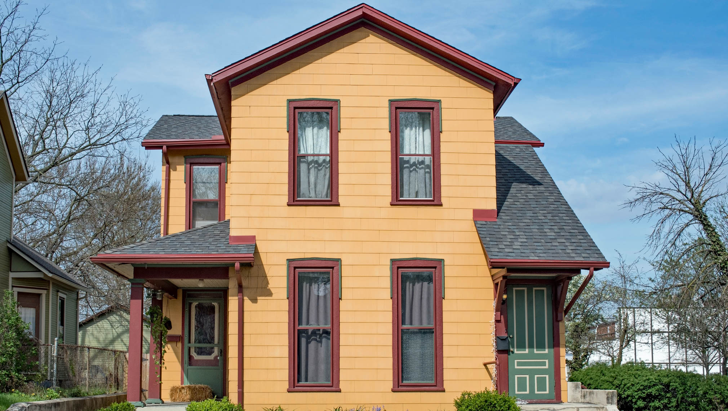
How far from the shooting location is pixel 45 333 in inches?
866

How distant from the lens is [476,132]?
45.9 ft

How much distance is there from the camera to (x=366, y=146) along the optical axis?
13820 mm

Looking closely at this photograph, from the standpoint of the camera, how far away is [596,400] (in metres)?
13.5

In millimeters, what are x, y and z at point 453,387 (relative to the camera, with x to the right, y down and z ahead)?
(1626, 3288, 13117)

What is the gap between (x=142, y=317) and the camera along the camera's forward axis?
13156 mm

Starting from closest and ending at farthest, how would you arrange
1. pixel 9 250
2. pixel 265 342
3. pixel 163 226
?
pixel 265 342 → pixel 163 226 → pixel 9 250

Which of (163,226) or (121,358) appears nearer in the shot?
(163,226)

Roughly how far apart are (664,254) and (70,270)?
25553 mm

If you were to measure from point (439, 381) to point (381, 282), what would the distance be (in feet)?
6.75

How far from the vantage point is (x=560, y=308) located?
1361cm

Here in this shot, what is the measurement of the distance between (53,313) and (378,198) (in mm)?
14085

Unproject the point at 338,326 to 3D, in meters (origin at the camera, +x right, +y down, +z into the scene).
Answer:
(-0.47, 2.20, 13.21)

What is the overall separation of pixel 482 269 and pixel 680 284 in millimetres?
8049

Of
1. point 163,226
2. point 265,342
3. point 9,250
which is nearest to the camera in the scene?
point 265,342

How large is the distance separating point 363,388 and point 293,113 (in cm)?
528

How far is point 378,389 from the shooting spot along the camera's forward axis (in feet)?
42.9

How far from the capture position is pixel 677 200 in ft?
61.3

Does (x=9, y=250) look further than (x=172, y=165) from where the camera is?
Yes

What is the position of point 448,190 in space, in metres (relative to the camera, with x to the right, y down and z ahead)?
(1.60, -0.28, 13.75)

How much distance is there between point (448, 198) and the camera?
1373 centimetres

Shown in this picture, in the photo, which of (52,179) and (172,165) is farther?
(52,179)

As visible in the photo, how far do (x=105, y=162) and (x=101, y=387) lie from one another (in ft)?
66.7
